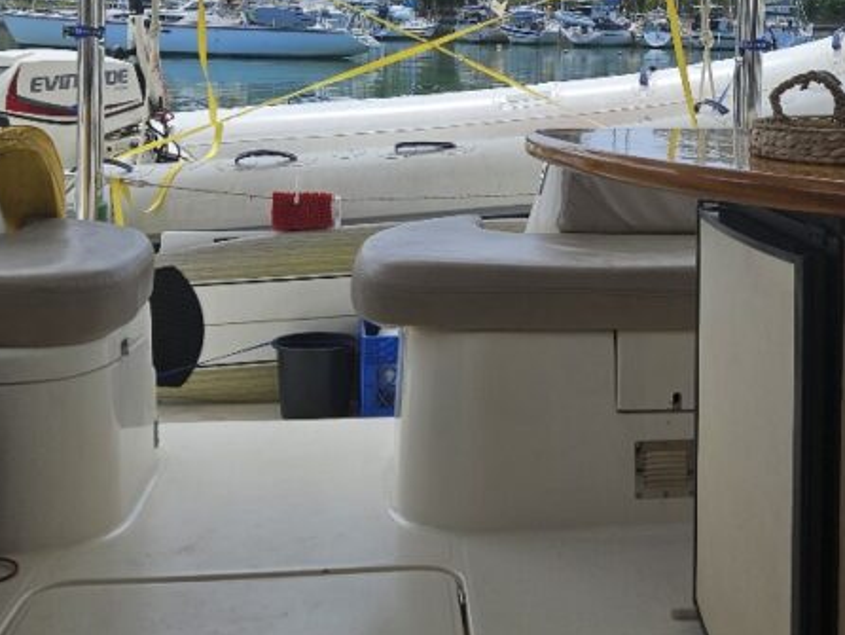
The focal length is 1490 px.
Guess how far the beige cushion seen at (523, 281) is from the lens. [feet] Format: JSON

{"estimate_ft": 9.1}

